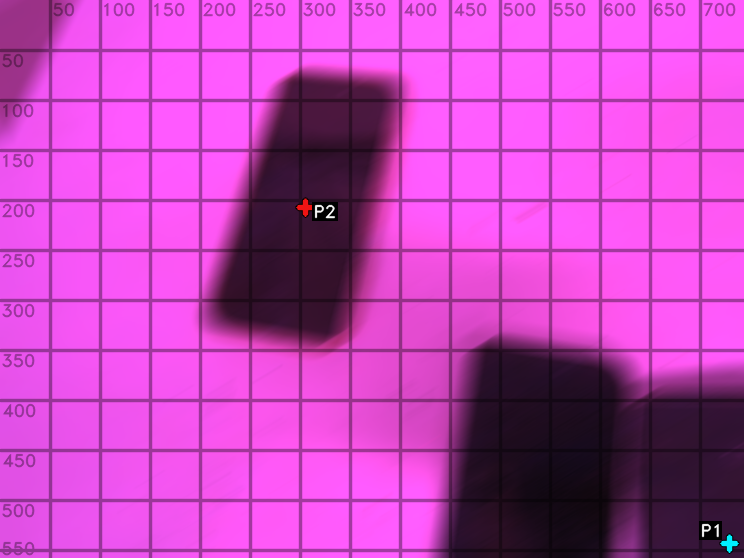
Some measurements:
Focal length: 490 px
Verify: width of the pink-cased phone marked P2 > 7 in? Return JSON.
{"answer": false}

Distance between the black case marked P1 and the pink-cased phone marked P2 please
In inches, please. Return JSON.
{"answer_in": 9.4}

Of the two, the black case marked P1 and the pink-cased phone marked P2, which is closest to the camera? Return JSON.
{"answer": "black case"}

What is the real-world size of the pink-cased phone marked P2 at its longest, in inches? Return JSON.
{"answer_in": 5.8}

